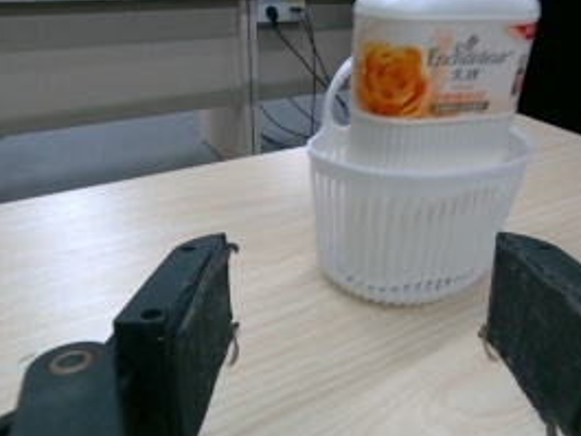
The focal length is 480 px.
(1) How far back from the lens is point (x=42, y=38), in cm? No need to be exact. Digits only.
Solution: 138
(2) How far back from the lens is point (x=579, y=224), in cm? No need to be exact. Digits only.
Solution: 39
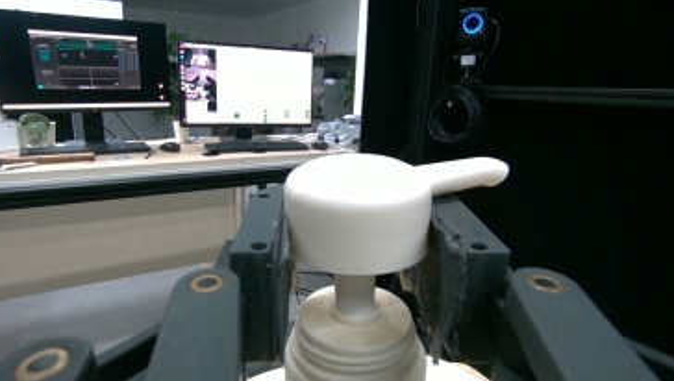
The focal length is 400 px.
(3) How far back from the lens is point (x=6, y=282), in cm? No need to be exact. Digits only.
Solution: 123
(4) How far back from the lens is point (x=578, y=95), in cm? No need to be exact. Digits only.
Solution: 98
